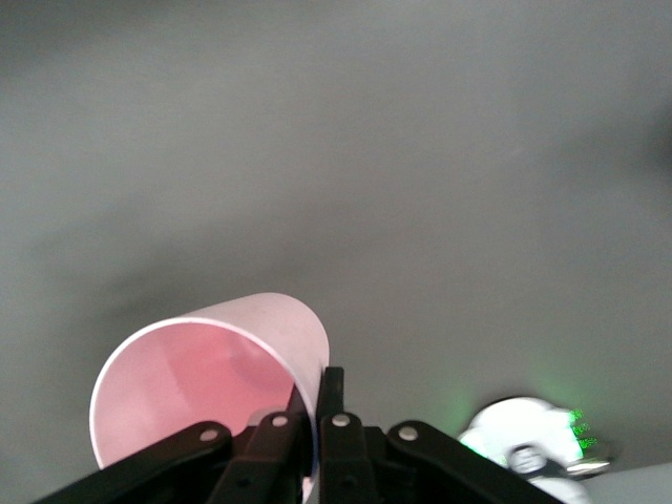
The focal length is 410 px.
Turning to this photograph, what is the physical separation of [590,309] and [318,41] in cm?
55.0

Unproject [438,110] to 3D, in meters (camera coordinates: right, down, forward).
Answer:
(0.124, -0.179, 0.506)

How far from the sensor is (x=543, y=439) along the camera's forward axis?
63.0cm

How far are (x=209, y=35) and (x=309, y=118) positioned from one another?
150 millimetres

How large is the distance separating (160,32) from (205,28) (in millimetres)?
55

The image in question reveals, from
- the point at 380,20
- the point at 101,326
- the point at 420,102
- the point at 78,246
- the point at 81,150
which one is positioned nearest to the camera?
the point at 380,20

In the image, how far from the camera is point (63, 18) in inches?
18.82

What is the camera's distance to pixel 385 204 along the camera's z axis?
22.11 inches

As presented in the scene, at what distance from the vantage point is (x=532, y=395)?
70.0cm

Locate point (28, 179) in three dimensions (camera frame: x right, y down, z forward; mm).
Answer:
(-434, -104, 563)

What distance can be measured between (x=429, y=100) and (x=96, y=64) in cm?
41.6

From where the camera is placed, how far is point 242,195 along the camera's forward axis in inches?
22.24

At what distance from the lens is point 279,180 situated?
55.3cm

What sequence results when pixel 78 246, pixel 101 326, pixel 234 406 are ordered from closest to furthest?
pixel 234 406
pixel 78 246
pixel 101 326

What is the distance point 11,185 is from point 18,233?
0.076 m

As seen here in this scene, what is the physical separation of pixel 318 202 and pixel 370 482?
49.3 cm

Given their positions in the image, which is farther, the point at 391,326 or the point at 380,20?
the point at 391,326

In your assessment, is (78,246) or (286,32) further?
(78,246)

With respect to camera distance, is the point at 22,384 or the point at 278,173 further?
the point at 22,384

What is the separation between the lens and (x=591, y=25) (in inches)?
18.10

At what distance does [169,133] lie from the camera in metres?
0.532

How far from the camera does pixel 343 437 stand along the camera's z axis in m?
0.111

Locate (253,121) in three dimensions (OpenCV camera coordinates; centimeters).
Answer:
(-10.9, -17.0, 52.1)
